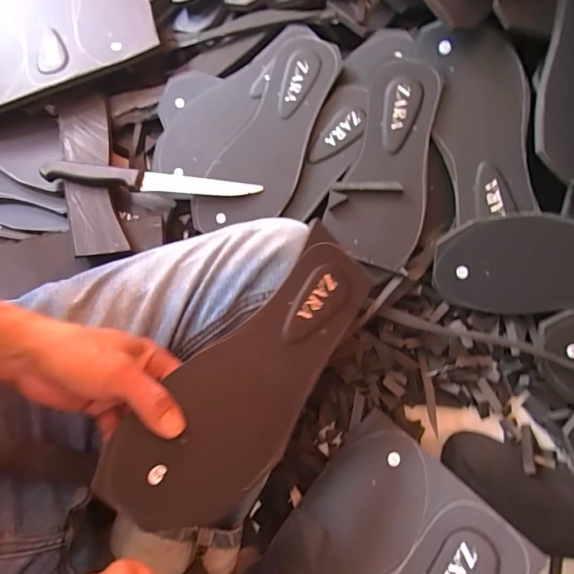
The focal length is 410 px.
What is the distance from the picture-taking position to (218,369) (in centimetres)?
30.5

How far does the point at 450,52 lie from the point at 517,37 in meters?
0.063

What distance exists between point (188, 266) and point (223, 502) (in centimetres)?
18.8

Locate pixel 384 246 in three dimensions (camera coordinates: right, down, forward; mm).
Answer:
(104, -43, 436)

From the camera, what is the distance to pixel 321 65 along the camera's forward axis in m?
0.456

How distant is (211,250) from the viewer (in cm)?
36.2

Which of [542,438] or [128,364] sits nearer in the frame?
[128,364]

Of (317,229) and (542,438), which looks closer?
(317,229)

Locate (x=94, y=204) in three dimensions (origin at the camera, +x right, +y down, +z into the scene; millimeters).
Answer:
(-223, -96, 472)

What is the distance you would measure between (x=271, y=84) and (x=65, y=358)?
1.225 feet

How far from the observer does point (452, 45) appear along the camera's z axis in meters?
0.429

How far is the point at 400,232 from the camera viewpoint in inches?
16.94

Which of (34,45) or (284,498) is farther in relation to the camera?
(34,45)

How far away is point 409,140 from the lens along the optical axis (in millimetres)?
432

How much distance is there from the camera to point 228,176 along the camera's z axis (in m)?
0.479

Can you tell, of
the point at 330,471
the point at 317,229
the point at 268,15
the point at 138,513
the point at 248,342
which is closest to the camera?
the point at 138,513

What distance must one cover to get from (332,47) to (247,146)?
0.142m

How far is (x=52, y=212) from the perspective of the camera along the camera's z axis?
0.501 metres

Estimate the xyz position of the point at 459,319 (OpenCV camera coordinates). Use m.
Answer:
(0.188, 0.036, 0.444)

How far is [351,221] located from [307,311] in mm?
150

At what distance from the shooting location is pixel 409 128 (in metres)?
0.432

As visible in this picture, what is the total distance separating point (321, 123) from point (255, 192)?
0.108 m

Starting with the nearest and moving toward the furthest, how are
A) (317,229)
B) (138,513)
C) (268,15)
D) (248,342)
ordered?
(138,513) < (248,342) < (317,229) < (268,15)
